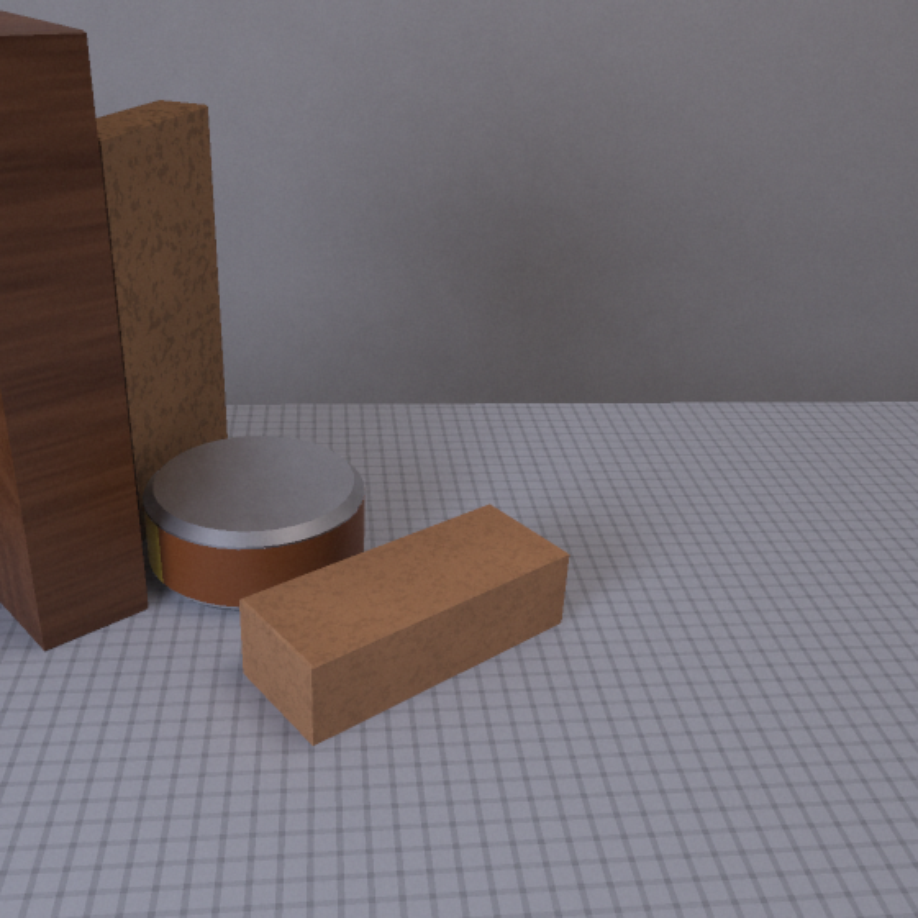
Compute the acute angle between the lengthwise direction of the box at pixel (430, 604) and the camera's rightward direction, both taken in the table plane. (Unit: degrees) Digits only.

40

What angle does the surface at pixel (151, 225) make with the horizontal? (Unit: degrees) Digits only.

90

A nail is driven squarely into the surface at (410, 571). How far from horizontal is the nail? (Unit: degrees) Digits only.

90

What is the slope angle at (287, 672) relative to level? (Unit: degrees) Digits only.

90

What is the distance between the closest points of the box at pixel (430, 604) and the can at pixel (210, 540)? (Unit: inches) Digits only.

0.8

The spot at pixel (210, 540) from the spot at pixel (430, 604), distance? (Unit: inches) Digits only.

3.4

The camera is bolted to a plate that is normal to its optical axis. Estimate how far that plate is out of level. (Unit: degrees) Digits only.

62

